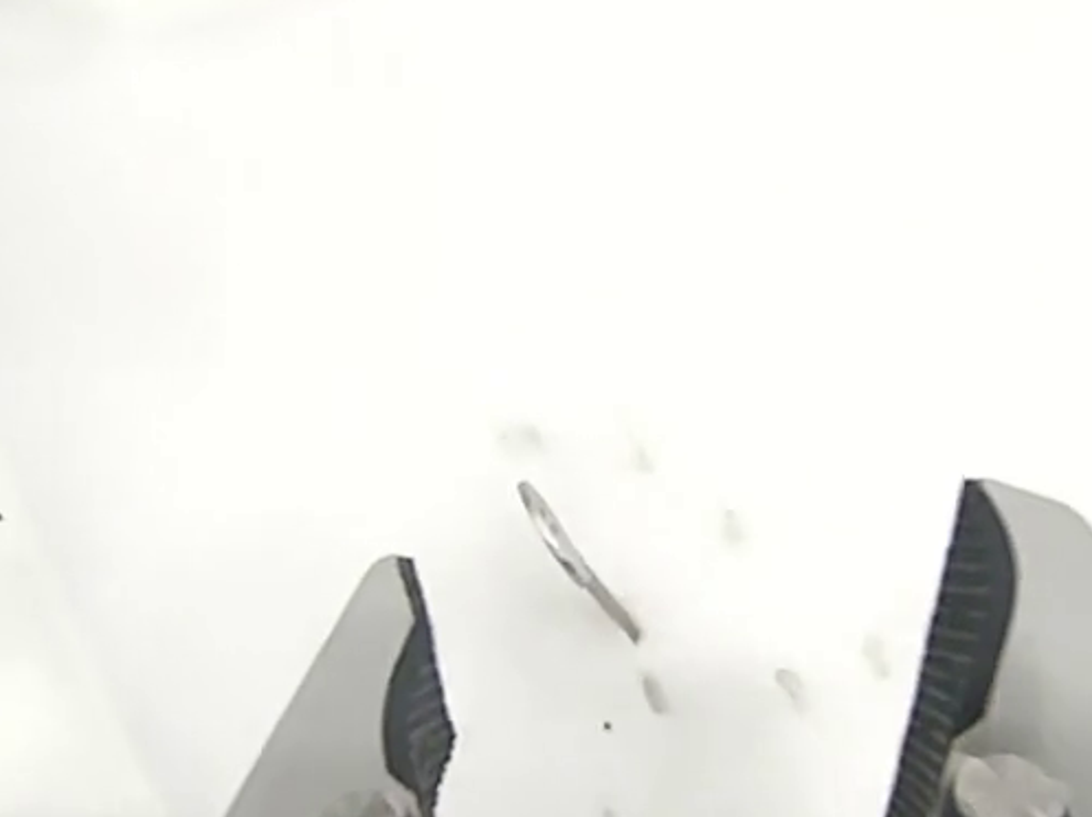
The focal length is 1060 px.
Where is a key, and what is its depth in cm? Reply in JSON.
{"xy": [581, 572], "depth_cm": 17.6}
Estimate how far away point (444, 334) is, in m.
0.18
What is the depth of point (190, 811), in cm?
15.6
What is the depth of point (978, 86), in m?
0.22
